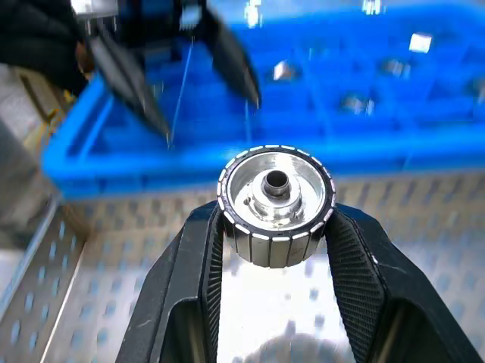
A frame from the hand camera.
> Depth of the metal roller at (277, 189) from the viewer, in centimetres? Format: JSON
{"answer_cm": 8.4}
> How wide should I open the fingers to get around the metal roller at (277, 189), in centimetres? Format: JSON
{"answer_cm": 3.3}
